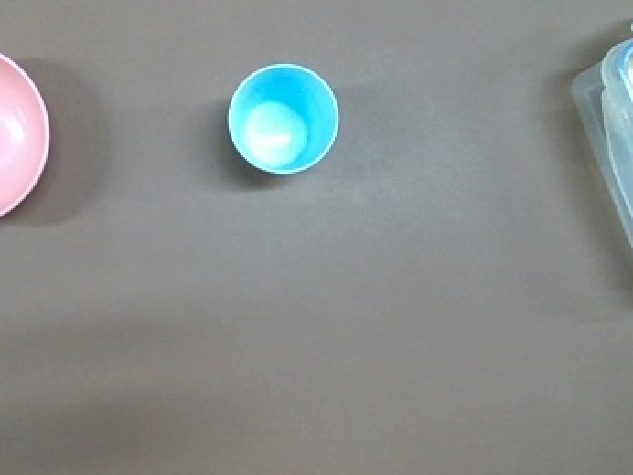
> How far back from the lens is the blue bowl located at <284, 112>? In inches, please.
The blue bowl located at <284, 112> sits about 22.2 in away.
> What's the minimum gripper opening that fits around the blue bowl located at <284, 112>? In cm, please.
I'd estimate 8.3 cm.
